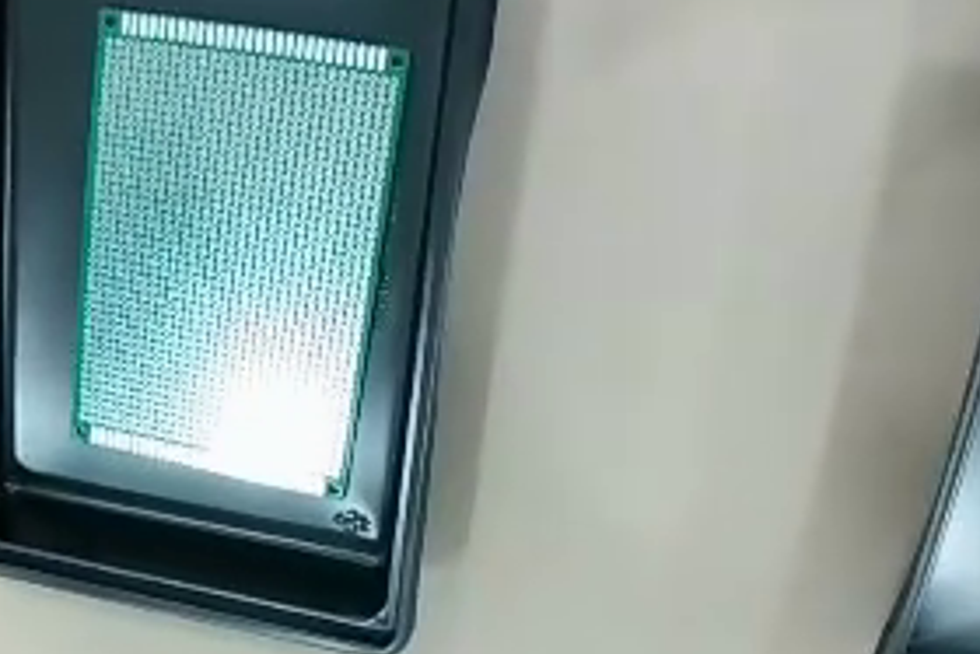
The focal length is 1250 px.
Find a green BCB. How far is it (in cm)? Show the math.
Pixel: (239, 250)
Opposite edges: (200, 467), (256, 30)
Size in pixels = sqrt((256 - 200)**2 + (467 - 30)**2) = 441 px
Real size ~ 11.8 cm
Depth = focal length * real size / size in pixels = 1250 * 11.8 / 441 = 33.4 cm
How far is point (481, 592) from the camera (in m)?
0.34
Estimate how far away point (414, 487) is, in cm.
29.7
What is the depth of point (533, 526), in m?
0.33
